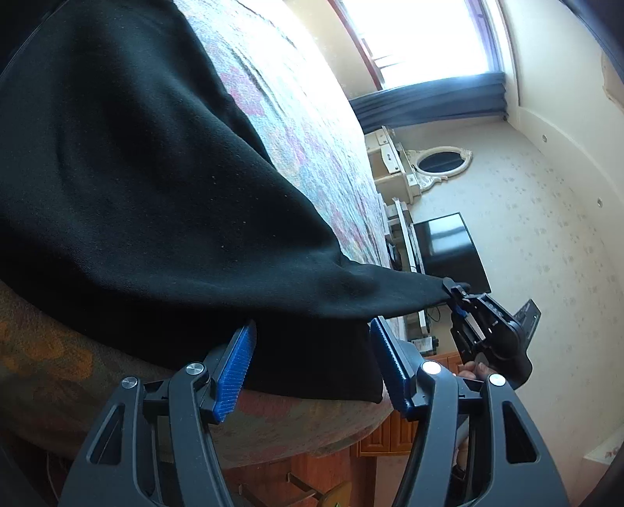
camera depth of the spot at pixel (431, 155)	266.7 centimeters
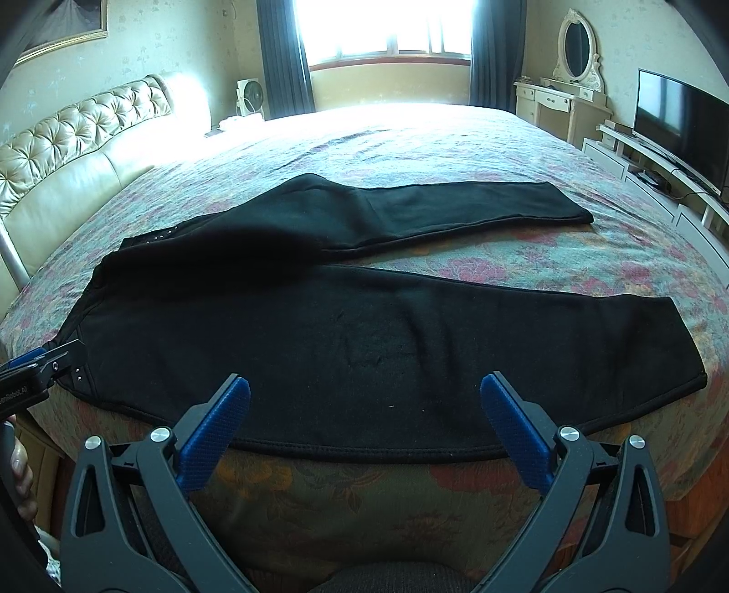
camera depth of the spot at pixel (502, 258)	28.7 centimeters
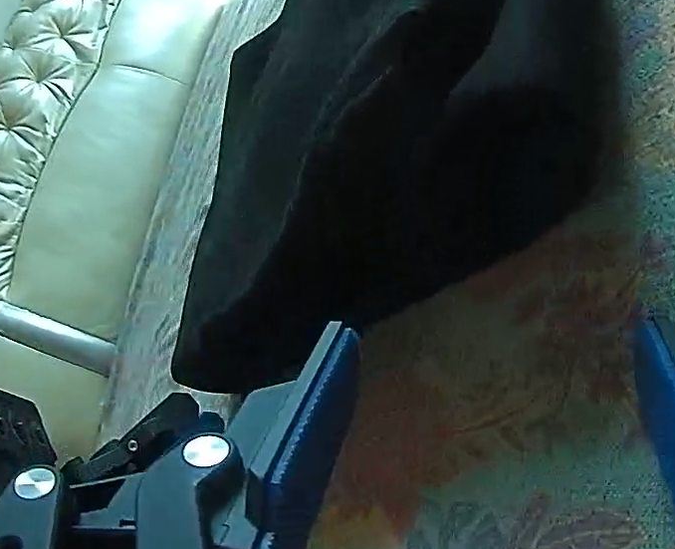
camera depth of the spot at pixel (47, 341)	114.6 centimeters
